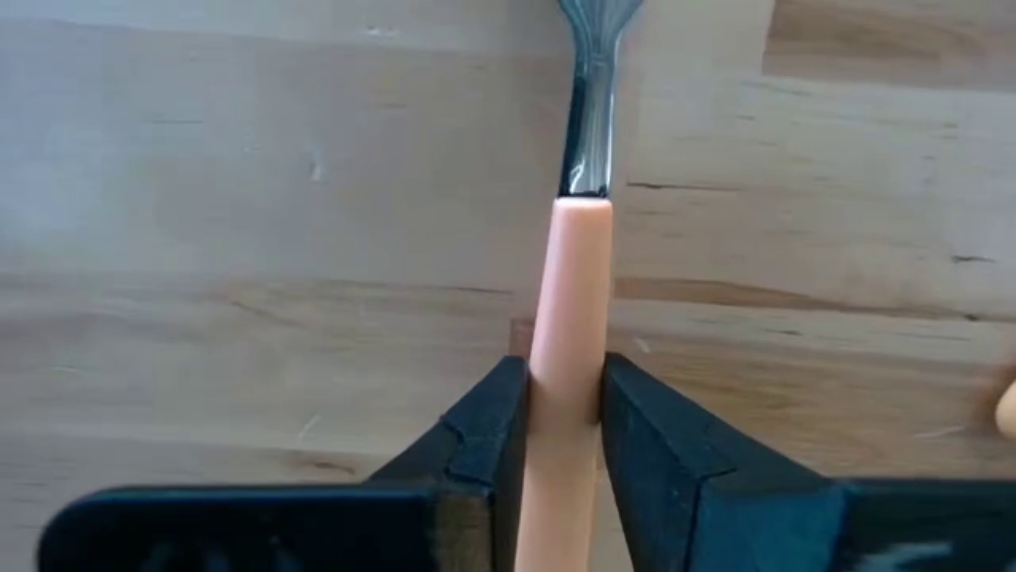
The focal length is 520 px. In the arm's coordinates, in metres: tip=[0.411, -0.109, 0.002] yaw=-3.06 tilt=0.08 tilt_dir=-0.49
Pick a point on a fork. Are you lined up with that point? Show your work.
Fork: pixel (567, 310)
Spot straight below the gripper: (566, 375)
Error right in the picture: about -0.001 m
Error up in the picture: about 0.018 m
Picture right, in the arm's axes = (cos(yaw), sin(yaw)) = (cos(-3.06), sin(-3.06)) = (-0.997, -0.082)
Picture up, in the arm's axes = (-sin(yaw), cos(yaw)) = (0.082, -0.997)
Move = error right * picture right + error up * picture up = -0.001 * (-0.997, -0.082) + 0.018 * (0.082, -0.997) = (0.002, -0.018) m
New position = tip + move = (0.411, -0.109) + (0.002, -0.018) = (0.413, -0.127) m
Length of the move = sqrt(0.002^2 + (-0.018)^2) = 0.018 m
Lined up (within 0.02 m)? 0.018 < 0.02, so yes
